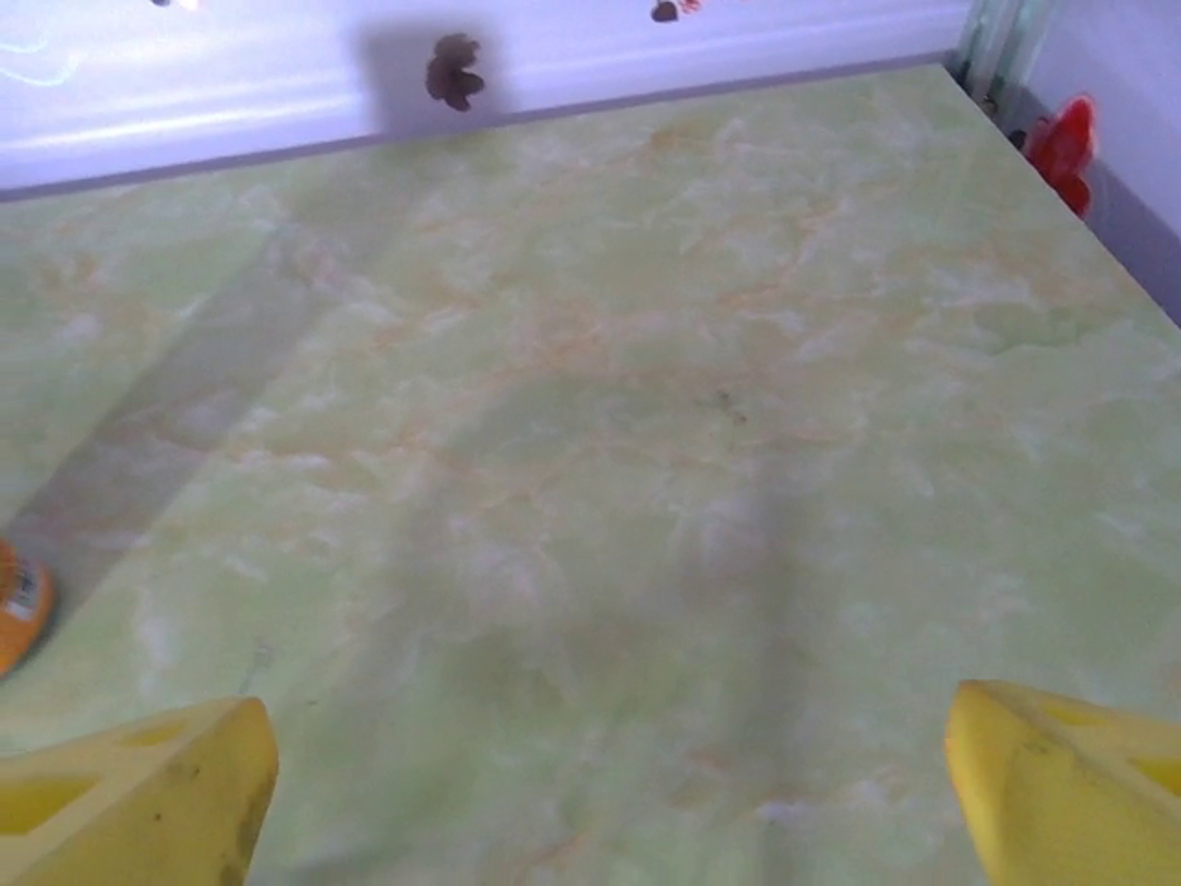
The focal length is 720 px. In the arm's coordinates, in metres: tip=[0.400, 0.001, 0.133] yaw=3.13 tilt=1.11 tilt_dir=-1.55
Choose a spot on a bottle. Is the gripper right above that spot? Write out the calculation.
Bottle: pixel (26, 586)
Spot straight below the gripper: (639, 869)
Error right in the image ≈ -0.197 m
Error up in the image ≈ 0.081 m
Image right, in the arm's axes = (cos(yaw), sin(yaw)) = (cos(3.13), sin(3.13)) = (-1.000, 0.012)
Image up, in the arm's axes = (-sin(yaw), cos(yaw)) = (-0.012, -1.000)
Move = error right × image right + error up × image up = -0.197 × (-1.000, 0.012) + 0.081 × (-0.012, -1.000) = (0.196, -0.083) m
Target = tip + move = (0.400, 0.001) + (0.196, -0.083) = (0.596, -0.082) m
Length of the move = √(0.196² + (-0.083)²) = 0.213 m
Lined up (within 0.02 m)? 0.213 ≥ 0.02, so no
